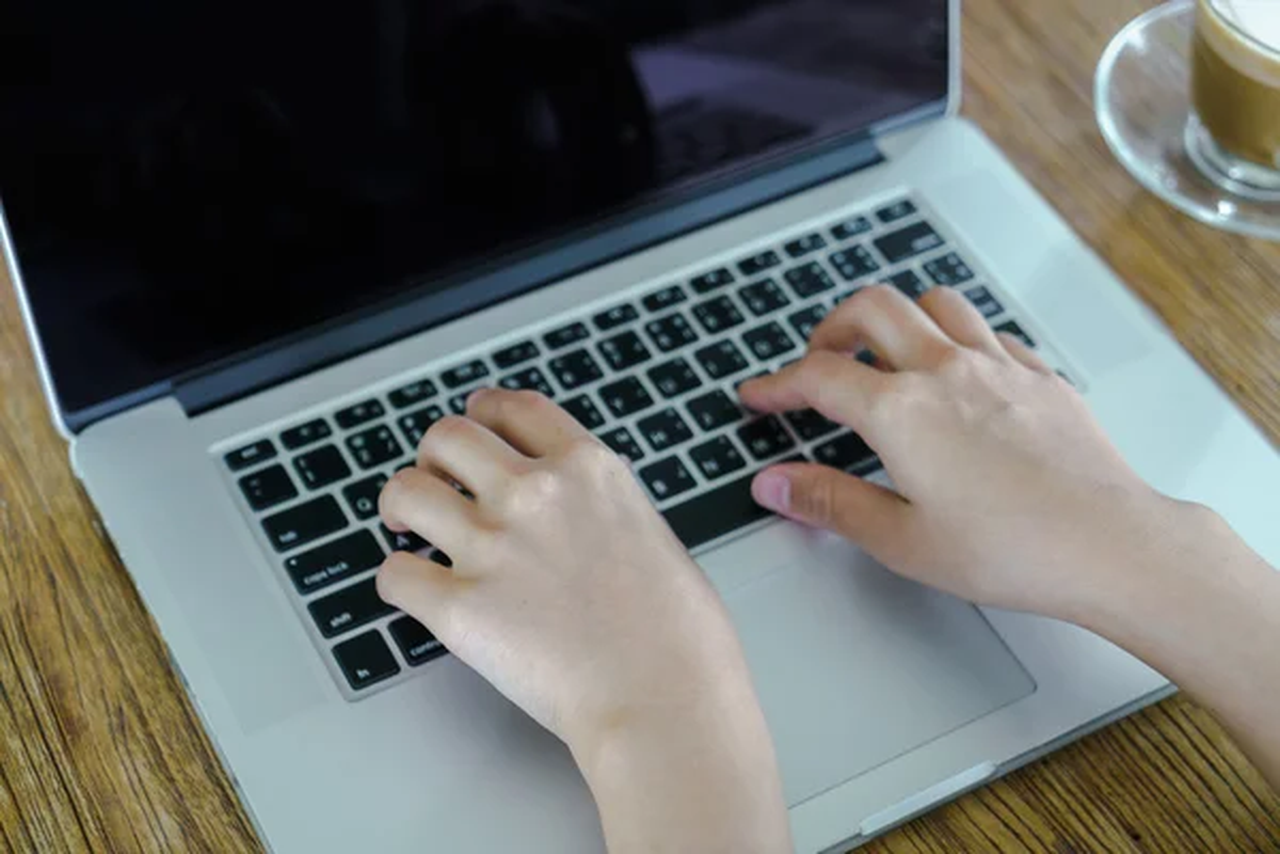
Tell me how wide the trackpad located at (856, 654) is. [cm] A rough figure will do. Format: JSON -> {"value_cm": 10}
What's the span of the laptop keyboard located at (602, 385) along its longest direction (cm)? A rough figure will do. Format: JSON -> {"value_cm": 26}
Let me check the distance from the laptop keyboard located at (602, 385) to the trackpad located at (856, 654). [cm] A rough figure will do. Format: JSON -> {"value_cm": 13}
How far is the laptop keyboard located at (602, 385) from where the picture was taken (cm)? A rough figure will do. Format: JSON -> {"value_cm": 81}
